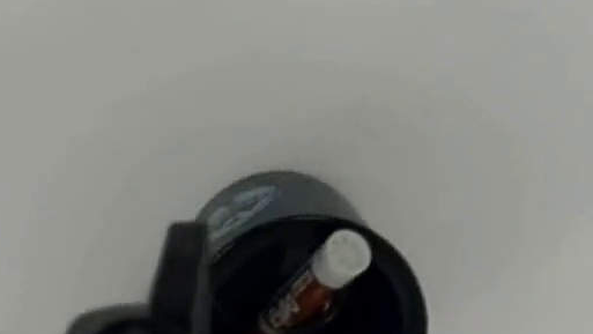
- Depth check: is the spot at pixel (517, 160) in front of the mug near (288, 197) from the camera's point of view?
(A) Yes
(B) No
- B
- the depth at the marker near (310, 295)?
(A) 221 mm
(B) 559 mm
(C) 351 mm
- C
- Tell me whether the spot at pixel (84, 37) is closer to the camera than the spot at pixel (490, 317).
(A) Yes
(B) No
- A
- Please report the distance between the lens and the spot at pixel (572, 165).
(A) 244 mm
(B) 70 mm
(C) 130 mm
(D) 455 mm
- D
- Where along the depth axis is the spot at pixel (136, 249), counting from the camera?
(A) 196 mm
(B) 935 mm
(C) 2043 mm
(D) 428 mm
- D
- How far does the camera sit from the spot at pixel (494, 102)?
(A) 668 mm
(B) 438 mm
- B
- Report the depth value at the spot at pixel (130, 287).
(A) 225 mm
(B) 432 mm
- B
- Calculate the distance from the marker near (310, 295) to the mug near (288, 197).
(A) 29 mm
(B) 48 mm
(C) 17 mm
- B
